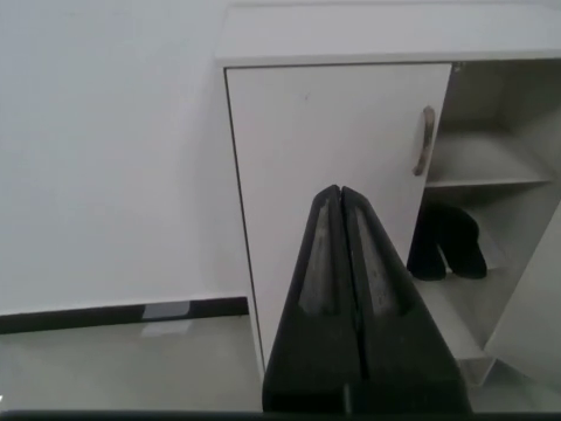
depth check: the spot at (424, 82) beyond the spot at (175, 233)? Reply YES or NO. NO
Say whether the handle at pixel (427, 145) sits closer to the lens than the spot at (116, 254) does. Reply YES or NO. YES
Looking at this photo, what's the depth of the spot at (9, 261)? Report lengths in cm. A rough figure will do. approximately 82 cm
Tell me the distance from the camera to the spot at (552, 42). Report lengths in cm. A rough figure will do. approximately 39 cm
Is the spot at (98, 288) nearer than 50 cm to the camera or not? Reply YES or NO. NO
Tell me the distance from the viewpoint to the spot at (317, 163). Report lengths in cm. A rough figure will do. approximately 44 cm
Please compute the straight-line distance between the spot at (9, 261) and the handle at pixel (427, 145). Report lengths in cm. A rough figure will do. approximately 84 cm
